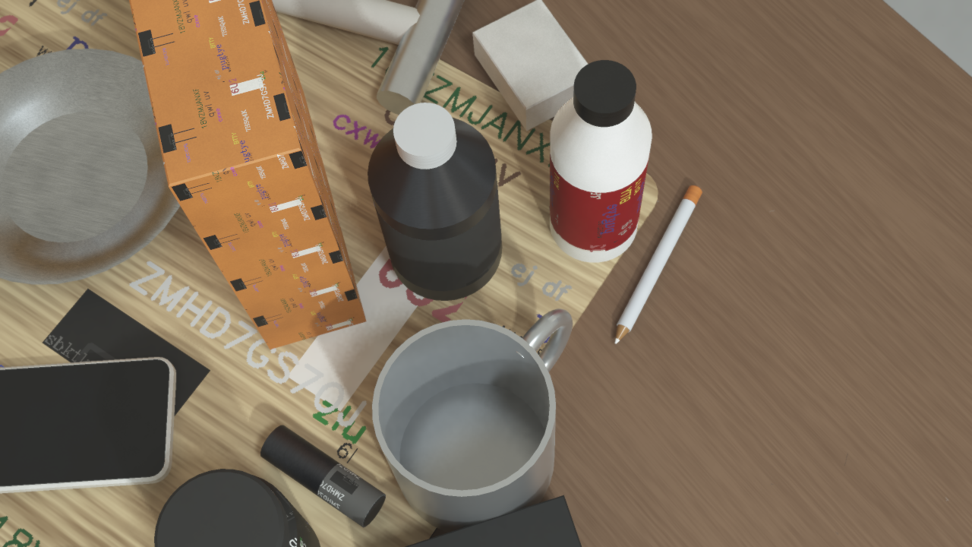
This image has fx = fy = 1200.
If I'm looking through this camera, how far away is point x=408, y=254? 65 centimetres.
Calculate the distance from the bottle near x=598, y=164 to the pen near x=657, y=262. 11 centimetres.
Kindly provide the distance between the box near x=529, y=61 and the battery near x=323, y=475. 28 centimetres.
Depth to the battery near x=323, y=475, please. 64 centimetres.
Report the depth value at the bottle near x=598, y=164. 60 centimetres.
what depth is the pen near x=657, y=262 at 70 centimetres.
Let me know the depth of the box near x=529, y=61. 73 centimetres.
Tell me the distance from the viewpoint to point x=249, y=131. 51 centimetres.
